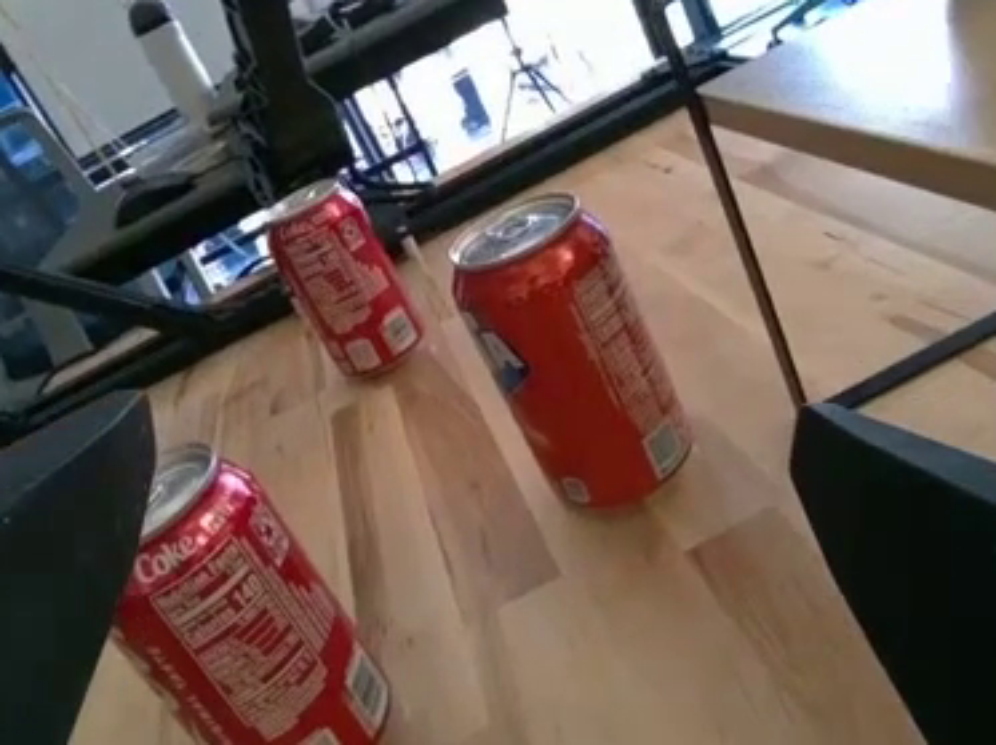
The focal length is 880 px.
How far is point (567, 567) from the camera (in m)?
0.347
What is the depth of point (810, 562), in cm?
29.6
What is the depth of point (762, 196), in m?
0.544
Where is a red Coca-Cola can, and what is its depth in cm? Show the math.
Location: (327, 249)
Endpoints: (294, 192), (390, 368)
Apparent size = sqrt((390 - 294)^2 + (368 - 192)^2) = 200 px
True size: about 12.8 cm
Distance from the camera = focal length * true size / apparent size = 880 * 12.8 / 200 = 56.3 cm
